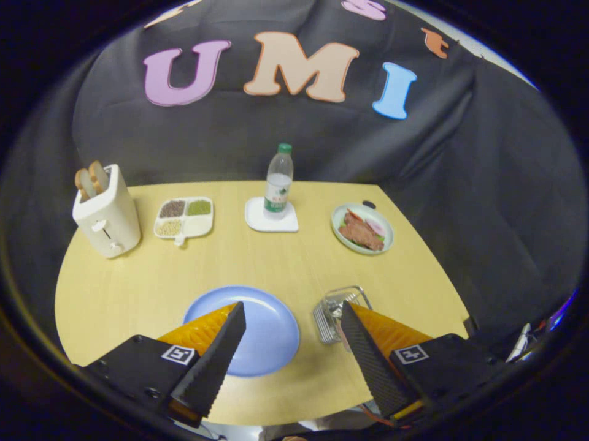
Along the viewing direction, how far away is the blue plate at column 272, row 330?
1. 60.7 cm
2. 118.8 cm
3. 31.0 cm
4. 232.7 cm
3
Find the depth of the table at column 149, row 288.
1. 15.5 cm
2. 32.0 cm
2
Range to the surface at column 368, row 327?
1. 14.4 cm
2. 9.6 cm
2
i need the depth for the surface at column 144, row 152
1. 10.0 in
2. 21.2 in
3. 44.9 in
2
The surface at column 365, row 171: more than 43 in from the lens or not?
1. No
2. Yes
1
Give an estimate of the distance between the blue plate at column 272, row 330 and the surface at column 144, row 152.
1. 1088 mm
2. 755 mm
2
